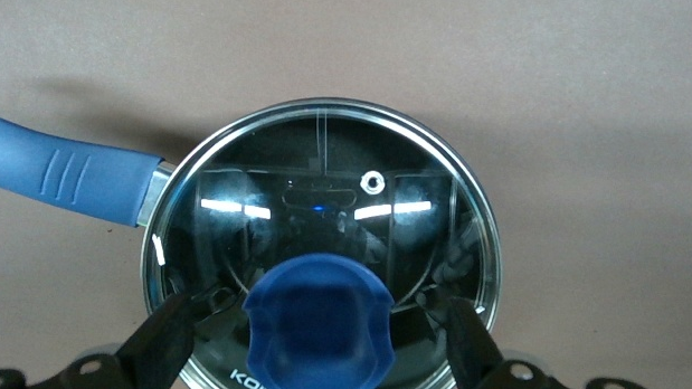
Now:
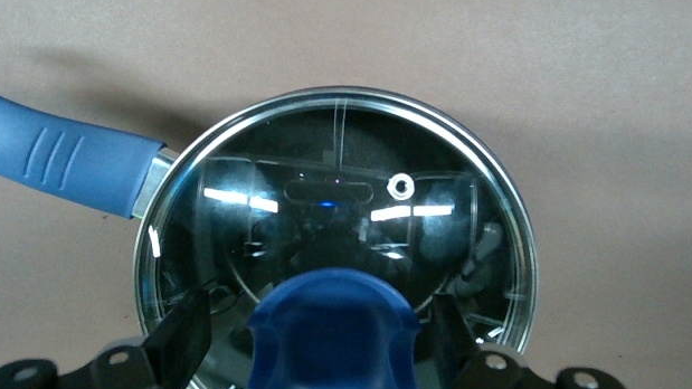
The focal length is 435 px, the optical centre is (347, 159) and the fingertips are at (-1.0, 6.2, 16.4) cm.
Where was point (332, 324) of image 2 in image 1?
[317, 304]
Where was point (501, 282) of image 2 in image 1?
[478, 266]
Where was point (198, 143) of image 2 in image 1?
[192, 156]
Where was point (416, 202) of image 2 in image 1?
[393, 199]
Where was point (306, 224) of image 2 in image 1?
[291, 219]
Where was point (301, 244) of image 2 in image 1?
[289, 239]
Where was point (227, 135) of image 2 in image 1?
[218, 147]
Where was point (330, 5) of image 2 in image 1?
[306, 24]
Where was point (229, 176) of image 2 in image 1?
[222, 182]
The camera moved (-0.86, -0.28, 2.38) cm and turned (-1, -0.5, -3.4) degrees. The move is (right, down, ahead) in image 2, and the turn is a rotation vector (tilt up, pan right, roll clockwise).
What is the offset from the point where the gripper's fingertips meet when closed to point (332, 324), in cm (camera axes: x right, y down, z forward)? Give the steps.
Same point in image 1: (317, 304)
Lens distortion: small
Corrected for the turn = (317, 304) rotated by (1, 0.5, 3.4) degrees = (313, 294)
Shift in y = 294 - 324 = -30 px
Pixels from centre = 294 - 159 = 135 px
Depth = (focal length · move down - pixels from centre · move ahead) / shift = (435 · (-0.28) - 135 · 2.38) / (-30) = (-121.8 - 321.3) / (-30) = -443.1 / (-30) = 14.8 cm
Right of the camera = (x - centre x) · depth / focal length = (332 - 347) · 14.8 / 435 = -0.5 cm
Down from the camera = (y - centre y) · depth / focal length = (324 - 159) · 14.8 / 435 = 5.6 cm
From the fingertips = (right, down, depth) - fingertips = (-0.5, 5.6, 14.8) - (-1.0, 6.2, 16.4) = (0.5, -0.6, -1.6) cm
Would the fingertips close on that exact spot? yes
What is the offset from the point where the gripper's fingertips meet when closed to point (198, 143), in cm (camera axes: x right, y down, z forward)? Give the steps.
Same point in image 1: (192, 156)
Lens distortion: small
Corrected for the turn = (192, 156) rotated by (1, 0.5, 3.4) degrees = (197, 139)
Shift in y = 139 - 143 = -4 px, too small to triangulate
Depth by eye ≈ 17.3 cm
Right of the camera = (x - centre x) · depth / focal length = (198 - 347) · 17.3 / 435 = -5.9 cm
Down from the camera = (y - centre y) · depth / focal length = (143 - 159) · 17.3 / 435 = -0.6 cm
From the fingertips = (right, down, depth) - fingertips = (-5.9, -0.6, 17.3) - (-1.0, 6.2, 16.4) = (-4.9, -6.8, 0.9) cm
Would the fingertips close on that exact spot? no
